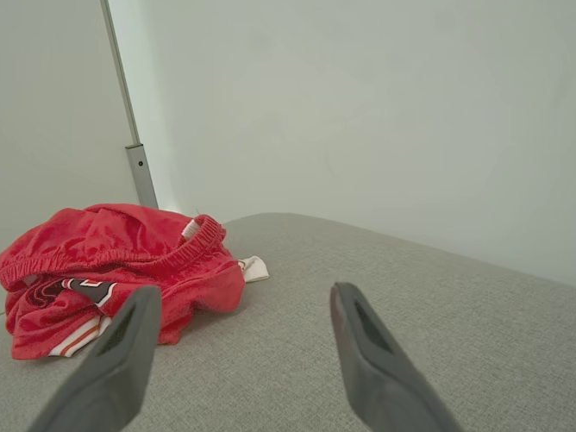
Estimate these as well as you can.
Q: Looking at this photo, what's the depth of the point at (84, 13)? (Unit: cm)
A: 90.8 cm
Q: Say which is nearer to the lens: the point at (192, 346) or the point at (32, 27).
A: the point at (192, 346)
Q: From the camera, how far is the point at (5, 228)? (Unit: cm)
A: 87.1 cm
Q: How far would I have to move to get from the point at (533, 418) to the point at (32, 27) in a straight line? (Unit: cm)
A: 101.3 cm
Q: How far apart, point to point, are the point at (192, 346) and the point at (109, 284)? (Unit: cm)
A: 8.4 cm
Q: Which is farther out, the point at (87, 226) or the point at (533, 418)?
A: the point at (87, 226)
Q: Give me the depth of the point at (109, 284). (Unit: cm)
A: 31.9 cm
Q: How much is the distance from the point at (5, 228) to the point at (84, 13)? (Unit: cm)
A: 47.7 cm
